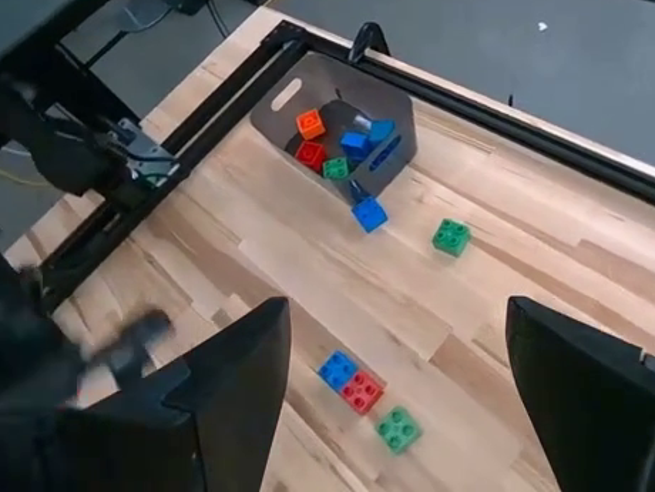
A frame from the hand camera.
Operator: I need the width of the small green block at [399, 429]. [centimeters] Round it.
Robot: About 3 cm
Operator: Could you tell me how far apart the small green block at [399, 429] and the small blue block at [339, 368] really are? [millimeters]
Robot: About 87 mm
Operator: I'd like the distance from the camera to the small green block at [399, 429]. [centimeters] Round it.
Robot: About 44 cm
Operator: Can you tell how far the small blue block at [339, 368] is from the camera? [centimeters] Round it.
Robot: About 49 cm
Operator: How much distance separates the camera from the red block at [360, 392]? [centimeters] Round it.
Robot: About 47 cm
